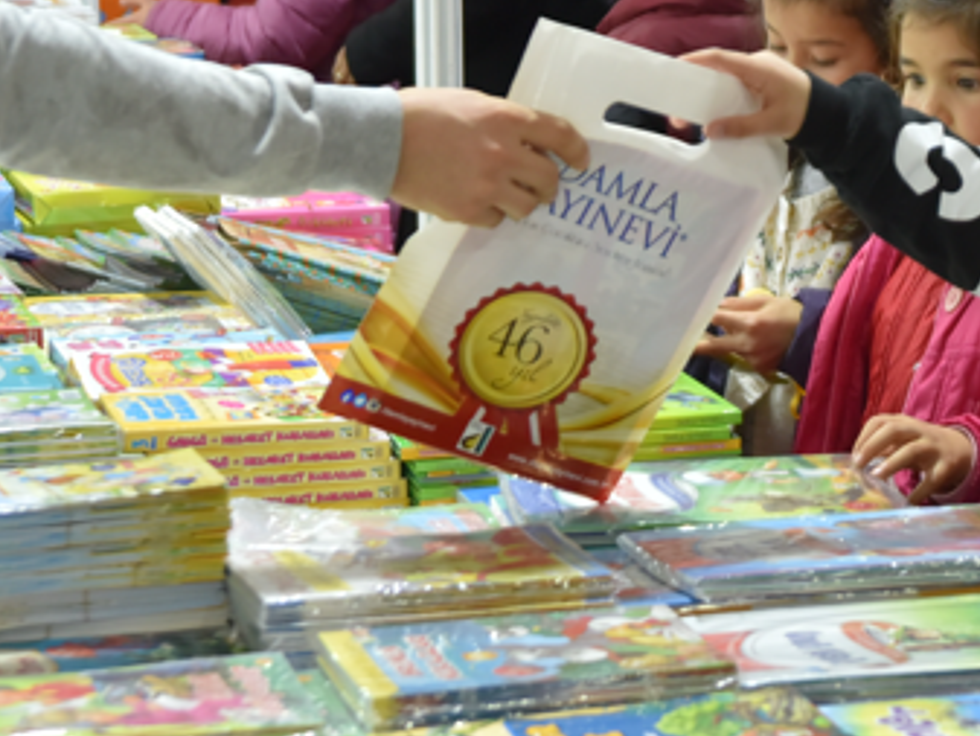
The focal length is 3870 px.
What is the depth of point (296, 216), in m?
4.066
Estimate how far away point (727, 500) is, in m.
3.028
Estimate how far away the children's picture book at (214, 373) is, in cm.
325.2
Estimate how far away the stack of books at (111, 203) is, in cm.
413.9
